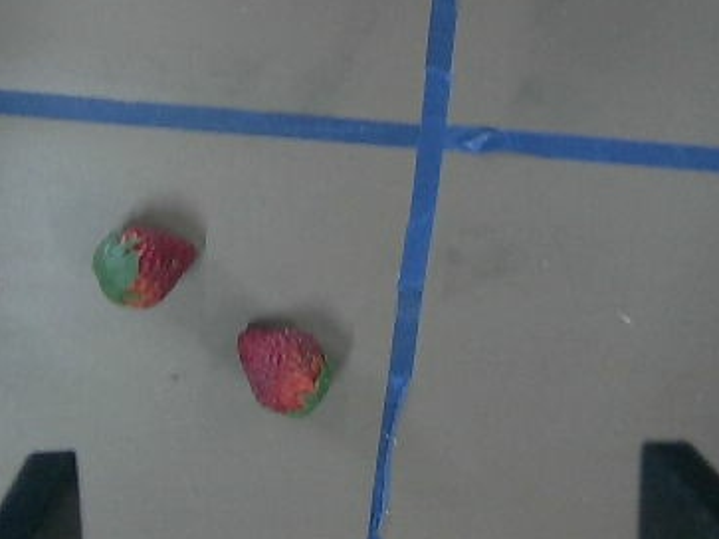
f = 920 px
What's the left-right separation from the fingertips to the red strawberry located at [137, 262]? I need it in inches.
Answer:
2.7 inches to the left
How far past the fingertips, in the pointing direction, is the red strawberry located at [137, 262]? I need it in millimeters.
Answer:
176 millimeters
